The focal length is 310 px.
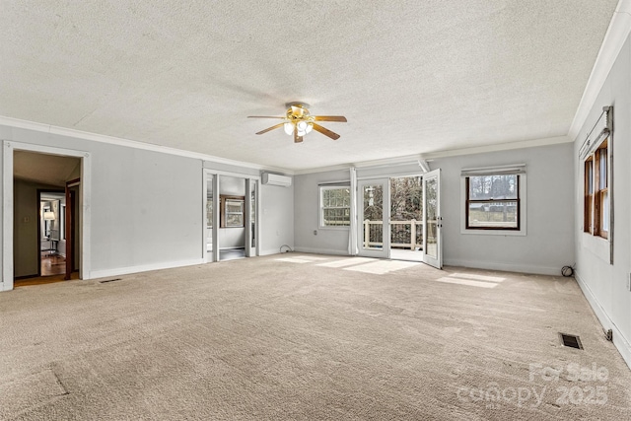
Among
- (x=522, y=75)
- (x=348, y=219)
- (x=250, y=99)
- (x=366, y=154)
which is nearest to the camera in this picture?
(x=522, y=75)

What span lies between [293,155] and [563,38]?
5.06 m

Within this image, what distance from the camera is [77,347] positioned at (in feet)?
7.96

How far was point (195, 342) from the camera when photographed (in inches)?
99.0

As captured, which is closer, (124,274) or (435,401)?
(435,401)

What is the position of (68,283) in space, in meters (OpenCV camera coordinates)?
(-3.82, 1.13, 4.81)

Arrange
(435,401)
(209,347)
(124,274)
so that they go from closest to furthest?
1. (435,401)
2. (209,347)
3. (124,274)

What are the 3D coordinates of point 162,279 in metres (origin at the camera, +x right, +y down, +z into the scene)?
(-2.50, 1.13, 5.07)

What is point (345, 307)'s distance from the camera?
348 cm

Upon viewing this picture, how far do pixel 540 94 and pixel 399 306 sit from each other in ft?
9.37

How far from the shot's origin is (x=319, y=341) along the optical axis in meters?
2.52

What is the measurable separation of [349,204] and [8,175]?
646 centimetres

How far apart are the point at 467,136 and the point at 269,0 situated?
14.5 ft

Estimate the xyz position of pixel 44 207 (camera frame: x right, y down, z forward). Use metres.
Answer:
(-11.05, -0.12, 12.70)

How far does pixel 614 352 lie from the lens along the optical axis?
2.33 metres

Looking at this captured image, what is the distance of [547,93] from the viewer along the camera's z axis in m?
3.46

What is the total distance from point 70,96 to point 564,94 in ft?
18.3

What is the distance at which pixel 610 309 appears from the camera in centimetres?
276

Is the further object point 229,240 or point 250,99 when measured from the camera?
point 229,240

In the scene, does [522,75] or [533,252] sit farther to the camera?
[533,252]

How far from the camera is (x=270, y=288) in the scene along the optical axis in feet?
14.5

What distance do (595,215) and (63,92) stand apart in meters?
6.11

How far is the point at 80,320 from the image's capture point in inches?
121
